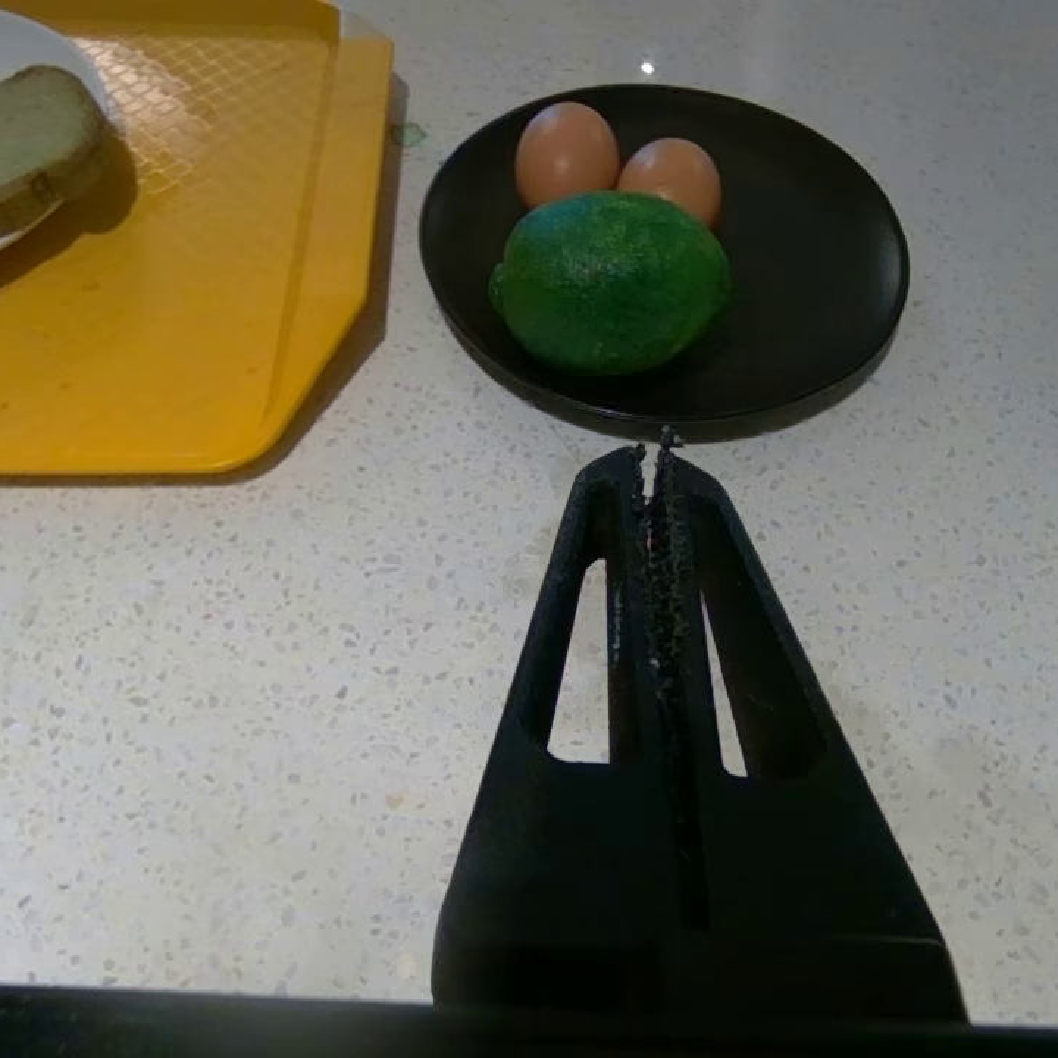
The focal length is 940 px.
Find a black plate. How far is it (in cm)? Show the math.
Pixel: (794, 343)
Opposite edges: (422, 255), (907, 255)
Apparent span = 907 - 422 = 485 px
Actual span: about 19.8 cm
Depth = focal length * actual span / apparent span = 940 * 19.8 / 485 = 38.4 cm
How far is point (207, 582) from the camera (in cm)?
31.7
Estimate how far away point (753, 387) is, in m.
0.36
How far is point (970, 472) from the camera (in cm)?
35.8
